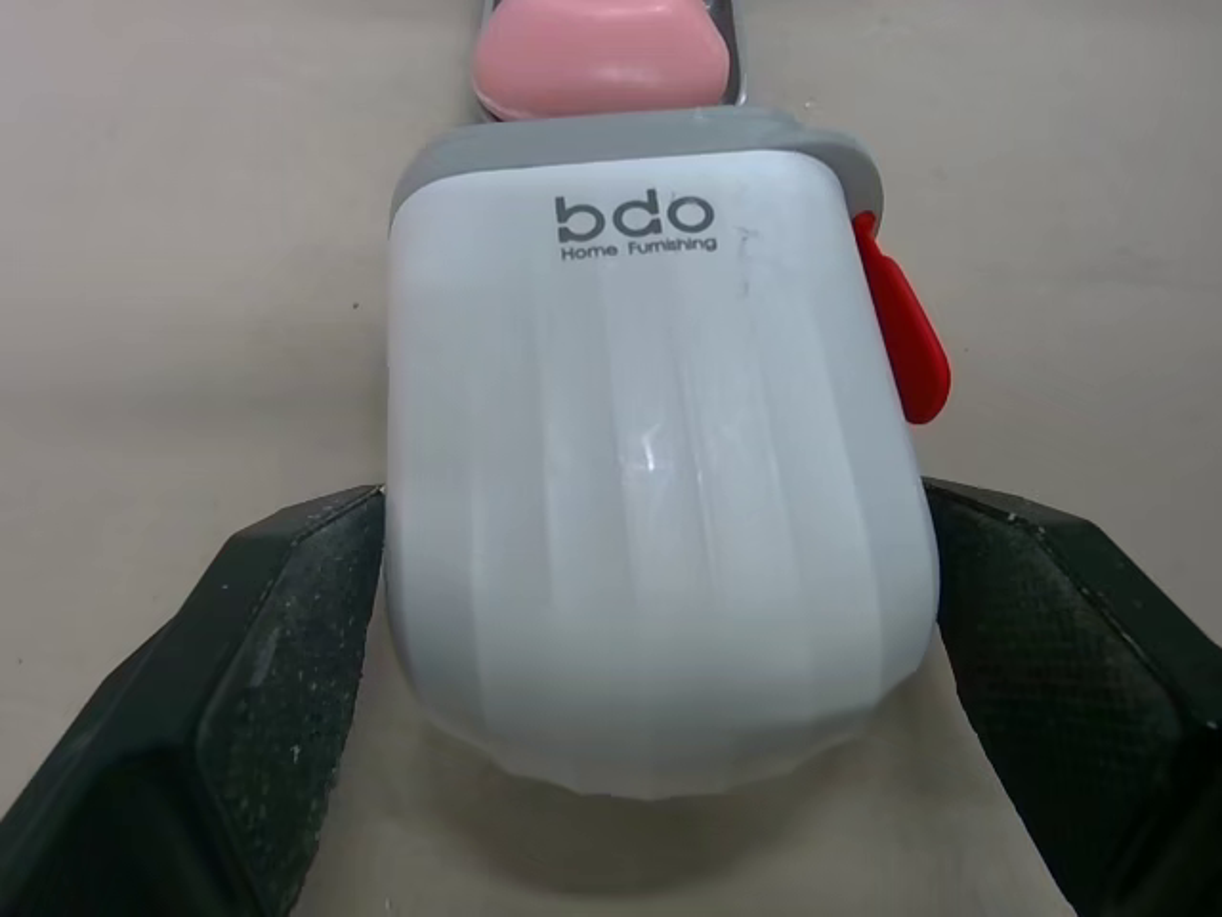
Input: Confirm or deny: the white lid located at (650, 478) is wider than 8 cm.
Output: No
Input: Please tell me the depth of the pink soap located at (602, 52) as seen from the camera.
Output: 13.1 cm
